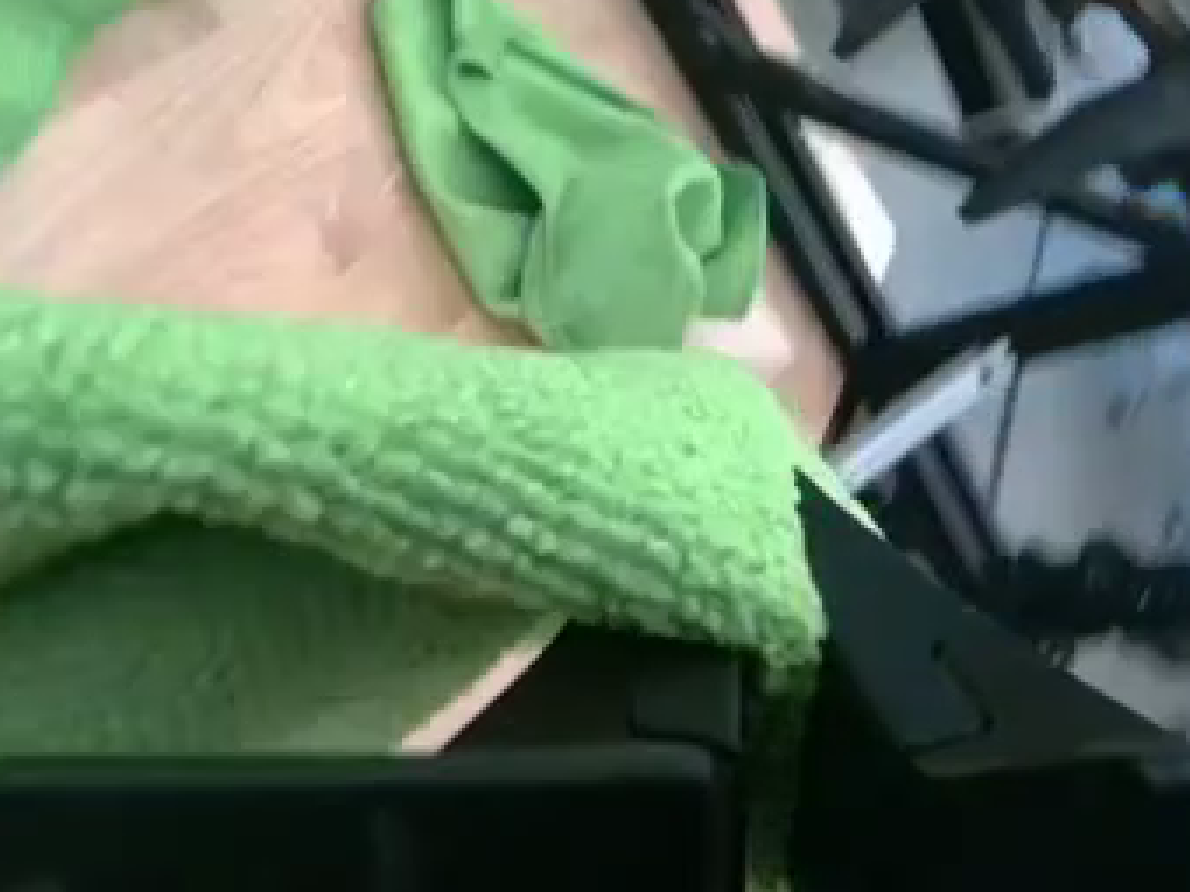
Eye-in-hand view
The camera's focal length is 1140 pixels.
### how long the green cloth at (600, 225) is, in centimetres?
Around 19 cm long.

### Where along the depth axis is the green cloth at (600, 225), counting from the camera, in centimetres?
About 47 cm from the camera.

